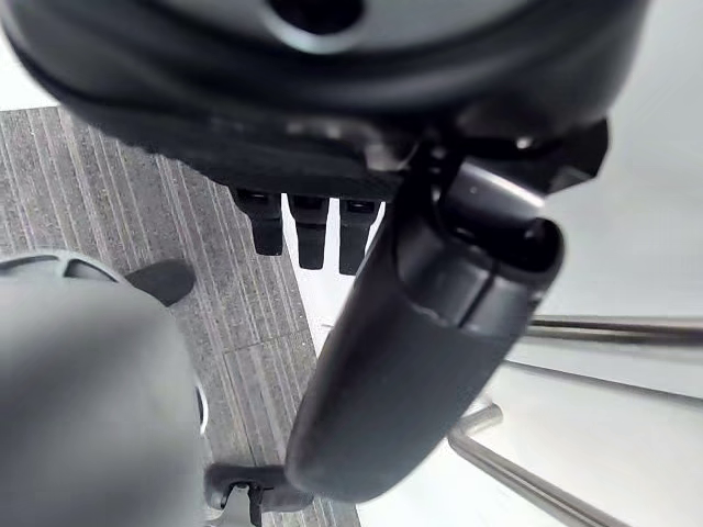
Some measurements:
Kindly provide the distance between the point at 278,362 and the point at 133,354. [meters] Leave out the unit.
0.517
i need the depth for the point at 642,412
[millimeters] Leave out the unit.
145
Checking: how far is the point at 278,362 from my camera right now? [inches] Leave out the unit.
23.6
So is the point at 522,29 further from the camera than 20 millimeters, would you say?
Yes
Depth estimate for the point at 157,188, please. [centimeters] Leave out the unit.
51.7
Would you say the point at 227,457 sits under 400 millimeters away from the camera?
No
